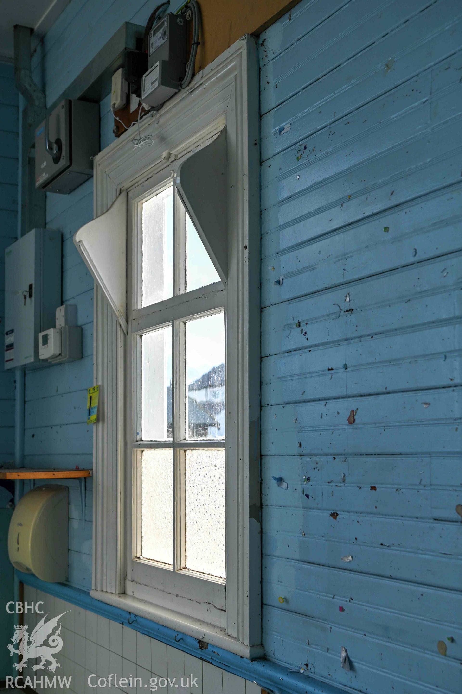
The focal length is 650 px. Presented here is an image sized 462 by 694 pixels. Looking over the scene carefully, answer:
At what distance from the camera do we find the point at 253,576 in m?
1.69

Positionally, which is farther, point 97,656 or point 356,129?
point 97,656

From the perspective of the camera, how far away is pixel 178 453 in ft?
7.03

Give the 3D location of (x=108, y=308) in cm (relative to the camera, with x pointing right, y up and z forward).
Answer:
(-50, 16, 267)

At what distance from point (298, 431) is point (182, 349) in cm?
70

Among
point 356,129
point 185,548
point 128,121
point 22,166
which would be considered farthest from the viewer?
point 22,166

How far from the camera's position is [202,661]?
1.92 metres

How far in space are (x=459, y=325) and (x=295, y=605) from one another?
804 millimetres

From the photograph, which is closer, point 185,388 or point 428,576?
point 428,576

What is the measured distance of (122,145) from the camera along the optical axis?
2570 mm

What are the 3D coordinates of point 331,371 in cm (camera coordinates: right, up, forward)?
(23, -6, 151)

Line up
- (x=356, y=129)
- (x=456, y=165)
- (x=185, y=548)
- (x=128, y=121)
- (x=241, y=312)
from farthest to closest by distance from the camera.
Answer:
(x=128, y=121)
(x=185, y=548)
(x=241, y=312)
(x=356, y=129)
(x=456, y=165)

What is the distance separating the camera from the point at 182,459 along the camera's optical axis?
2.13 metres

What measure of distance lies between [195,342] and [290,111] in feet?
2.57

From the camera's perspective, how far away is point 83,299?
296cm

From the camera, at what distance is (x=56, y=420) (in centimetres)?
314

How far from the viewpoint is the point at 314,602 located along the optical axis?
1.52m

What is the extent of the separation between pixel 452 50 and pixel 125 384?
1.71 meters

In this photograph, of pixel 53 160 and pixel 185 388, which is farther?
pixel 53 160

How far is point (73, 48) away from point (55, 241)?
0.93 metres

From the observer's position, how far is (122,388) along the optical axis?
2553mm

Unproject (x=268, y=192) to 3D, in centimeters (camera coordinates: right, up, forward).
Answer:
(10, 42, 178)

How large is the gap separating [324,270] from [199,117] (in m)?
0.83
